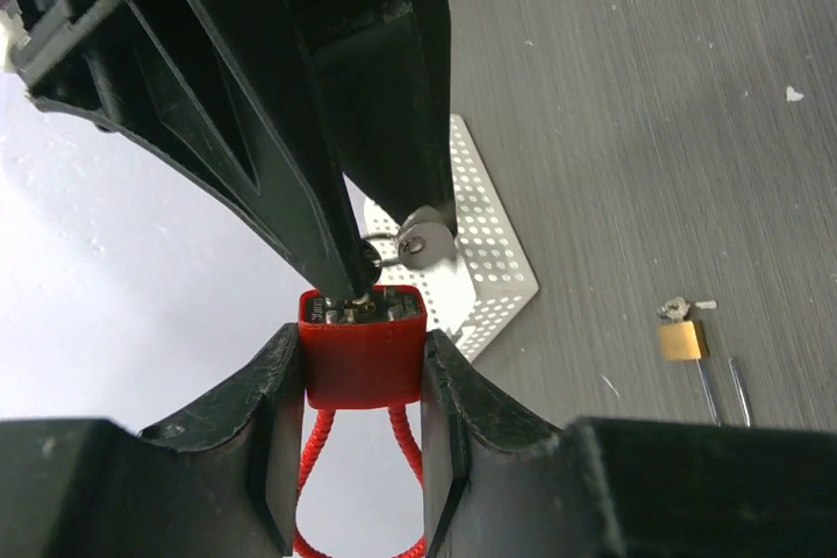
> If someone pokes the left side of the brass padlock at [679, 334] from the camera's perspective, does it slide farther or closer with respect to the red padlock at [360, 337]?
Farther.
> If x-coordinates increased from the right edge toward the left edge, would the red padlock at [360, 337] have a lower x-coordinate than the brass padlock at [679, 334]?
No.
